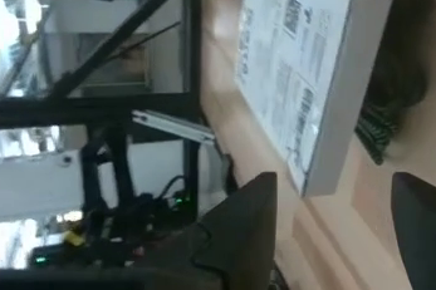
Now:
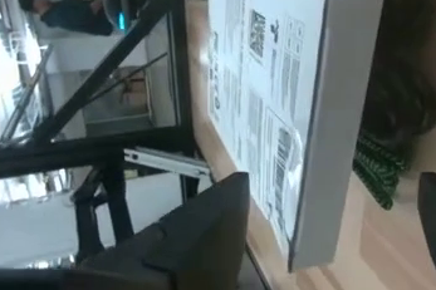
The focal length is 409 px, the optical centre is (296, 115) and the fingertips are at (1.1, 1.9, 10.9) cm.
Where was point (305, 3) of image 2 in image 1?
out of view
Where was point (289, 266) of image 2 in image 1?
[303, 193]
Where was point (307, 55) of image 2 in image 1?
[332, 36]
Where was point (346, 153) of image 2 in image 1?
[351, 118]
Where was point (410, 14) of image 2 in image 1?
[411, 12]
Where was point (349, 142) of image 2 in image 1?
[355, 109]
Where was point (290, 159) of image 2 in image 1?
[311, 112]
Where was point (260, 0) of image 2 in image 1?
out of view
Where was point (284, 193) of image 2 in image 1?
[304, 138]
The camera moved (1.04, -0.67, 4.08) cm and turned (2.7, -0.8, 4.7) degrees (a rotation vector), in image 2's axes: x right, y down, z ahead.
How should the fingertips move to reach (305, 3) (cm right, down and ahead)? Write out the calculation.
Same point in image 1: out of view, so can't triangulate
Depth by eye ≈ 10.5 cm
Right of the camera = (x - centre x) * depth / focal length = (305 - 296) * 10.5 / 409 = 0.2 cm
Down from the camera = (y - centre y) * depth / focal length = (3 - 115) * 10.5 / 409 = -2.9 cm
From the fingertips = (right, down, depth) - fingertips = (0.2, -2.9, 10.5) - (1.1, 1.9, 10.9) = (-0.9, -4.8, -0.4) cm
Between the fingers? no
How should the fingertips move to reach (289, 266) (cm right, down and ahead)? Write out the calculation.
Same point in image 1: (303, 193)
Lens distortion: small
Without the rotation = (303, 193) rotated by (-2.7, 0.8, -4.7) degrees = (316, 212)
Disparity in y = 212 - 266 = -54 px
Pixels from centre = 212 - 115 = 97 px
Depth = (focal length * move down - pixels from centre * move ahead) / disparity = (409 * (-0.67) - 97 * 4.08) / (-54) = (-274.03 - 395.76) / (-54) = -669.79 / (-54) = 12.4 cm
Right of the camera = (x - centre x) * depth / focal length = (289 - 296) * 12.4 / 409 = -0.2 cm
Down from the camera = (y - centre y) * depth / focal length = (266 - 115) * 12.4 / 409 = 4.6 cm
From the fingertips = (right, down, depth) - fingertips = (-0.2, 4.6, 12.4) - (1.1, 1.9, 10.9) = (-1.3, 2.7, 1.5) cm
Between the fingers? no
